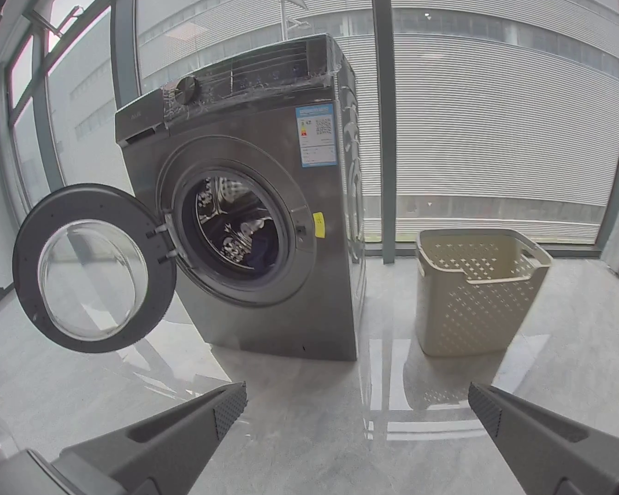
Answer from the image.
**what depth is the basket located at (475, 286) at**
0.491 meters from the camera.

**How much farther off is the point at (406, 122) than the point at (333, 405)?**
Just about 0.364 meters.

**For the point at (286, 52) and the point at (545, 242), whose distance to the camera is larger?**
I'd go with the point at (545, 242).

